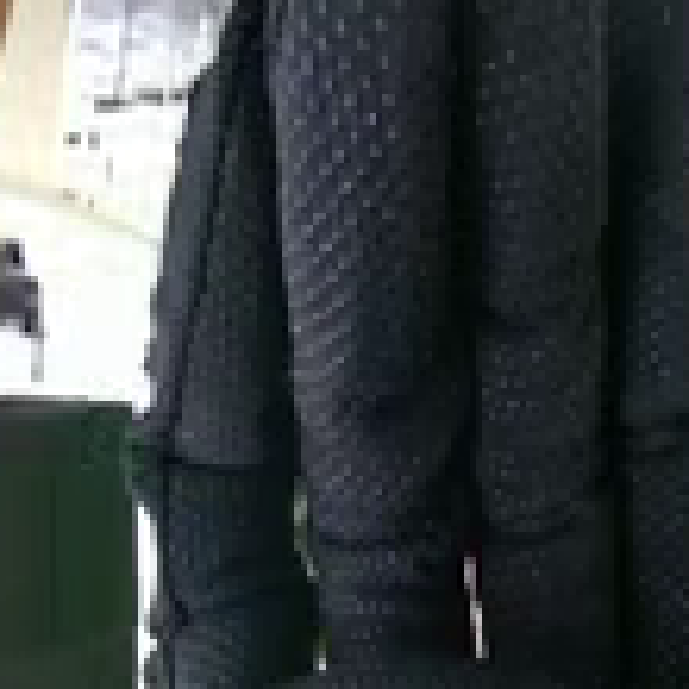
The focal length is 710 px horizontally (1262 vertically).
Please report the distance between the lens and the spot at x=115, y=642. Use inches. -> 34.5 inches.
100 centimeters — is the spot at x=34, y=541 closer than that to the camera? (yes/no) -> Yes.
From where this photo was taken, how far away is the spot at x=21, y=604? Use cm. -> 79.3 centimeters.
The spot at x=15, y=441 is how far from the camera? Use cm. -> 79.5 centimeters.
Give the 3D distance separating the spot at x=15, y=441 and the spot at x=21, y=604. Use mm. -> 93 millimeters.
